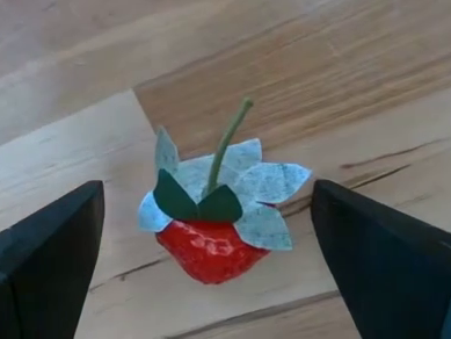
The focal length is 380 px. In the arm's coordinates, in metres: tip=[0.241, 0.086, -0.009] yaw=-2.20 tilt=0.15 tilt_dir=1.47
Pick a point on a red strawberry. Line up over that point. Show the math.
Red strawberry: pixel (204, 244)
Where the gripper would land: (207, 195)
Error right in the image ~ 0.000 m
Error up in the image ~ 0.000 m
Image right, in the arm's axes = (cos(yaw), sin(yaw)) = (cos(-2.20), sin(-2.20)) = (-0.589, -0.808)
Image up, in the arm's axes = (-sin(yaw), cos(yaw)) = (0.808, -0.589)
Move = error right * image right + error up * image up = 0.000 * (-0.589, -0.808) + 0.000 * (0.808, -0.589) = (0.000, 0.000) m
Goal = tip + move = (0.241, 0.086) + (0.000, 0.000) = (0.241, 0.086) m
Length of the move = sqrt(0.000**2 + 0.000**2) = 0.000 m
Lined up already (within 0.02 m)? 0.000 < 0.02, so yes
